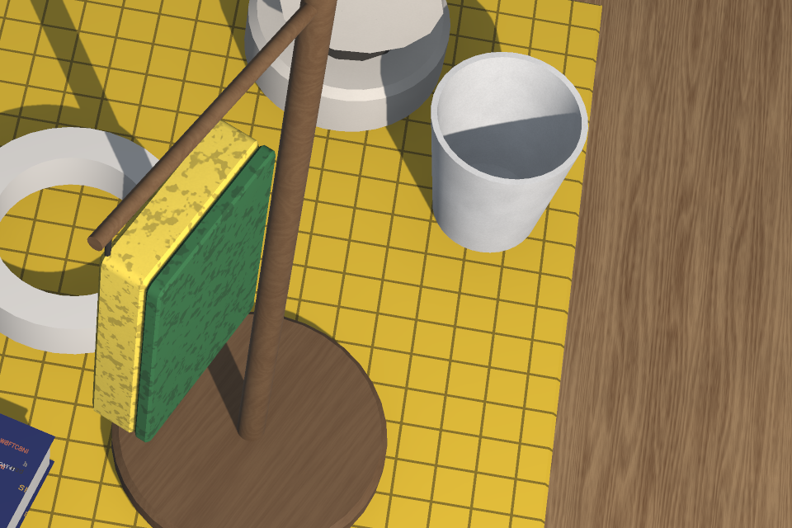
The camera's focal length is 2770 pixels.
What margin of depth does the cup at pixel (502, 139) have over the spot at (154, 379)?
A: 0.6 ft
B: 1.3 ft
Answer: B
How far is the sponge at pixel (180, 280) from me, looking through this camera?
A: 3.0 ft
B: 4.6 ft
Answer: A
What is the depth value of the spot at (68, 174)?
A: 4.4 ft
B: 6.6 ft
C: 10.1 ft
Answer: A
need distance the spot at (702, 124) to the cup at pixel (502, 139)
A: 7.8 ft
B: 2.0 ft
C: 3.9 ft
Answer: C
What distance is the spot at (702, 124) from the camera at?
A: 34.0 ft
B: 16.8 ft
C: 68.8 ft
D: 8.3 ft
Answer: D
Using depth, how far is the spot at (154, 379) from the sponge at pixel (180, 280)?
Answer: 0.2 ft
Please verify whether the lens is less than 3 ft from the spot at (789, 431).
A: Yes
B: No
Answer: B
Is the spot at (280, 470) out past 2 ft from the camera?
A: Yes
B: No
Answer: A
